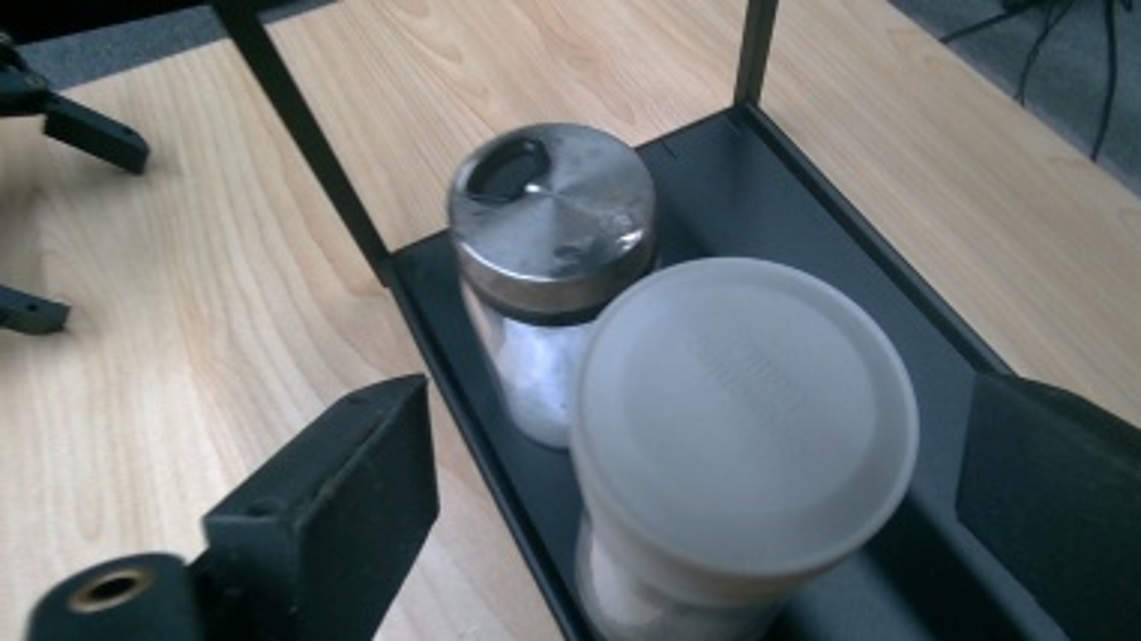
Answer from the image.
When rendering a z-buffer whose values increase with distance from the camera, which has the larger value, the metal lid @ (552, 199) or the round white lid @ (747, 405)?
the metal lid
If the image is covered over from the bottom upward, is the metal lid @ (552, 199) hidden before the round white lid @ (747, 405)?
no
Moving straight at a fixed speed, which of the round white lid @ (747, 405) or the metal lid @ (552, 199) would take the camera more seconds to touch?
the metal lid
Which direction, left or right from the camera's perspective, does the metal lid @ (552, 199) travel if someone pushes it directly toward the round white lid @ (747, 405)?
right
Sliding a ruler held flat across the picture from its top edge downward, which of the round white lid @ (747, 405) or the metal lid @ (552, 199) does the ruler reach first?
the metal lid
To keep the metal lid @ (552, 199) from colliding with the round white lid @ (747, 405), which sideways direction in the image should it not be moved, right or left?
right
